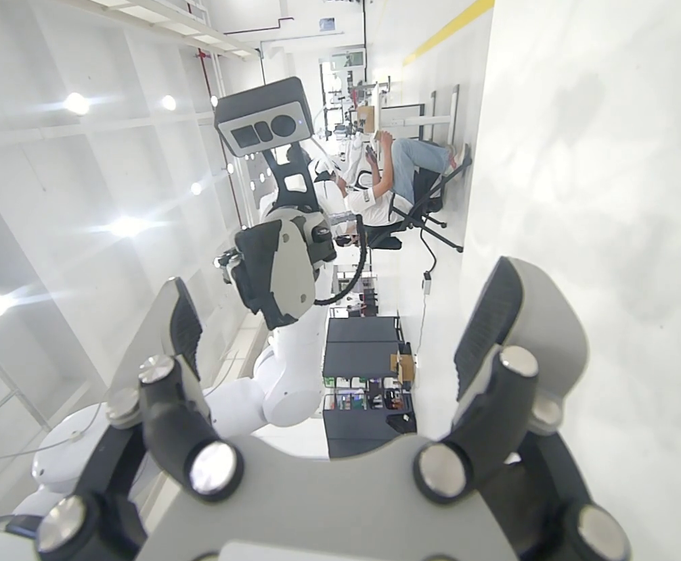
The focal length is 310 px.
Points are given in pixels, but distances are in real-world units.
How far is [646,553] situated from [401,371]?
438.1cm

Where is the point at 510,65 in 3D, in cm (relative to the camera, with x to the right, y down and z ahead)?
(18.0, -22.9, 30.4)

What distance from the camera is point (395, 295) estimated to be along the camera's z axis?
5275mm

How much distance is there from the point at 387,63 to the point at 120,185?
14.332ft

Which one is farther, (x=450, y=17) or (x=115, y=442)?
(x=450, y=17)

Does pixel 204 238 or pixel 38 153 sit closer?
pixel 38 153

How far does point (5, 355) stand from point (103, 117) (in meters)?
3.008

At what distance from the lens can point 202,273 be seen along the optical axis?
5.502 meters

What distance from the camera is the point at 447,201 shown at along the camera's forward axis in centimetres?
257.3

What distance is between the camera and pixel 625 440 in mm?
204

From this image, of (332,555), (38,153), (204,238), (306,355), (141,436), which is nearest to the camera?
(332,555)

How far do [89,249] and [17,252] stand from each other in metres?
0.669

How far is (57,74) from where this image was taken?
3.215 metres

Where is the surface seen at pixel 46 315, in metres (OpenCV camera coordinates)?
(-3.305, 0.373, 3.351)

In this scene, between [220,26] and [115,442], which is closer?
[115,442]

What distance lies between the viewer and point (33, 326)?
3372mm

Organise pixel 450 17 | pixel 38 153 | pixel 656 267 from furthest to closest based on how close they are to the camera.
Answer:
pixel 38 153 → pixel 450 17 → pixel 656 267

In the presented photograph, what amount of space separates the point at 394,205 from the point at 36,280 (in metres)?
3.862

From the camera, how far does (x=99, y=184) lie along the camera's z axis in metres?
3.710

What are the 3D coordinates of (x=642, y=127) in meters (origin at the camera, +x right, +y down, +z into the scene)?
(0.174, -0.089, 0.171)

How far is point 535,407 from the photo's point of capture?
2.97 inches

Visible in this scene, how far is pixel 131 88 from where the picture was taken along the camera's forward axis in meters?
4.065

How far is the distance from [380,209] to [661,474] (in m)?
2.249
